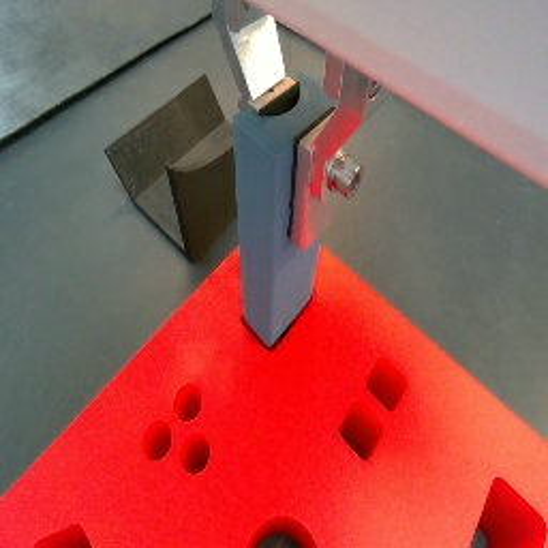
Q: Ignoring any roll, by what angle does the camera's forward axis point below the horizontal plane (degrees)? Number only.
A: 54
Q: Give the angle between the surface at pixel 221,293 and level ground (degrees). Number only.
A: 1
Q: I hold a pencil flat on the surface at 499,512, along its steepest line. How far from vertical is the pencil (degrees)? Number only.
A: 1
